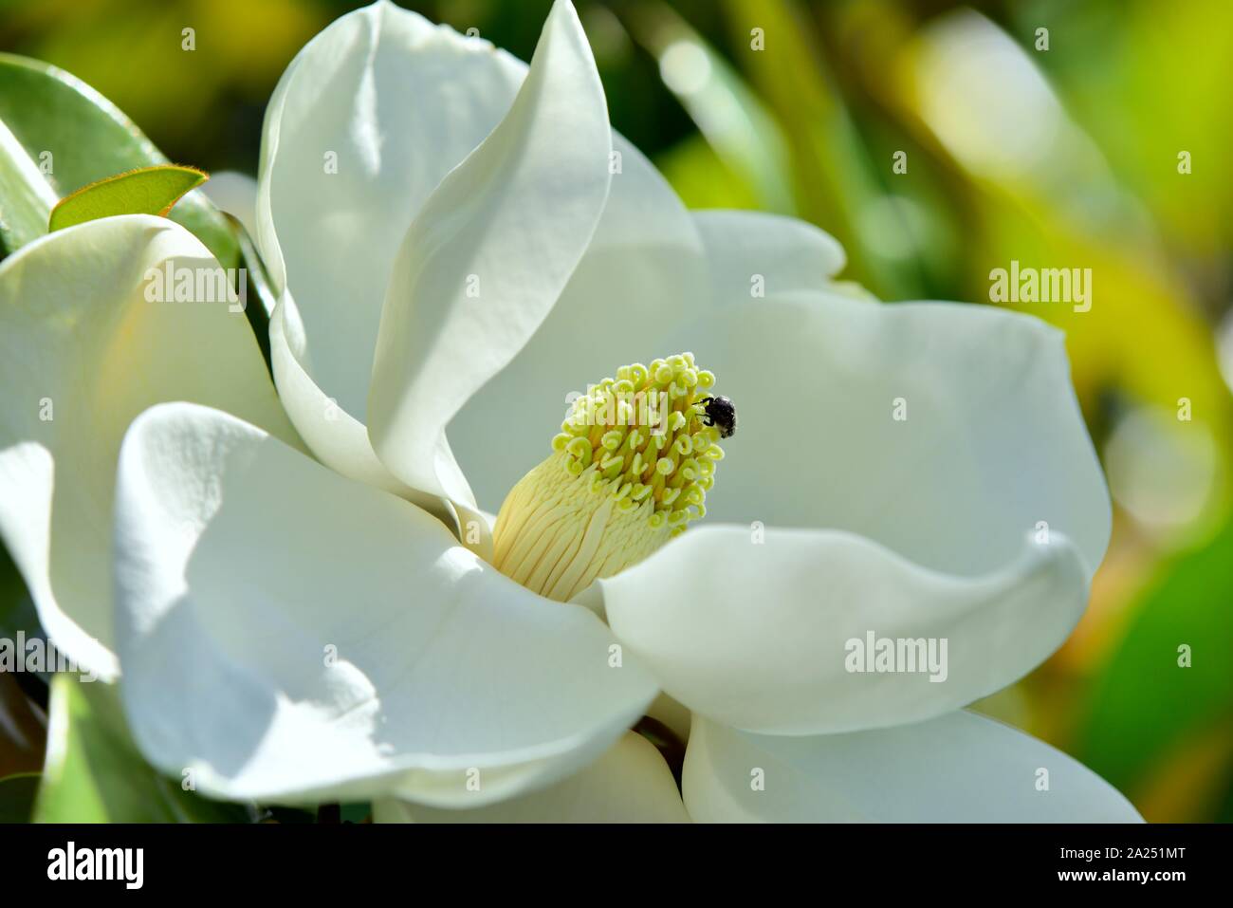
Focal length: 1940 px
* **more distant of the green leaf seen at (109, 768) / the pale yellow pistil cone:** The pale yellow pistil cone
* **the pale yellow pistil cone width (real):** 0.030 m
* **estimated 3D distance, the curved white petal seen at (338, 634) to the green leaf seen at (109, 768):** 0.043 m
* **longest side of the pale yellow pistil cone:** 0.056 m
